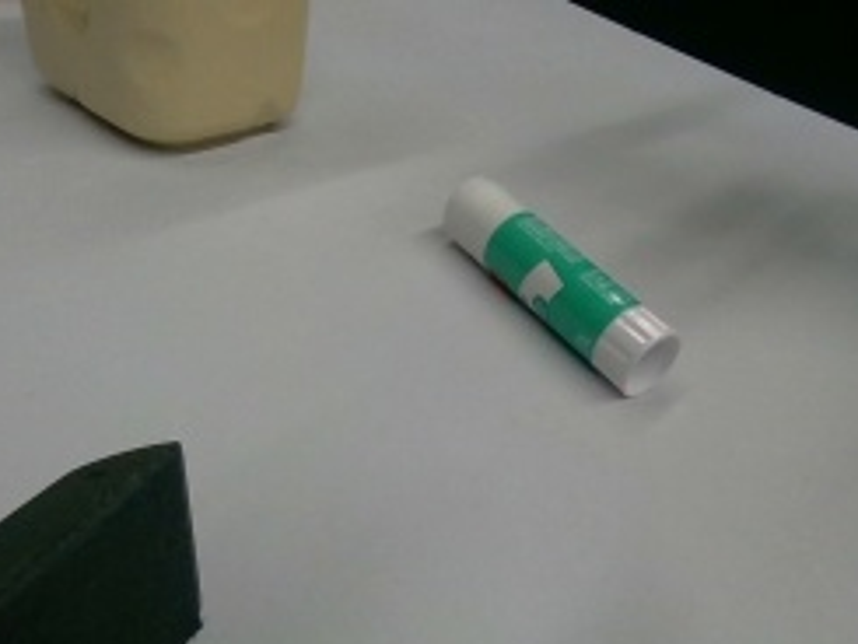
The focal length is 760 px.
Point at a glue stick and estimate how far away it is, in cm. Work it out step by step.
Pixel: (593, 313)
Edges: (534, 311), (582, 255)
Size in pixels = √((582 - 534)² + (311 - 255)²) = 74 px
Real size ≈ 2.4 cm
Distance from the camera = focal length · real size / size in pixels = 760 · 2.4 / 74 = 24.6 cm
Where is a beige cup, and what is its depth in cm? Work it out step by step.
Pixel: (180, 68)
Edges: (43, 73), (302, 73)
Size in pixels = 302 - 43 = 259 px
Real size ≈ 9.6 cm
Distance from the camera = focal length · real size / size in pixels = 760 · 9.6 / 259 = 28.2 cm
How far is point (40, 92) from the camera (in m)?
0.294
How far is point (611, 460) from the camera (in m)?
0.221
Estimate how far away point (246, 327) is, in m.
0.224
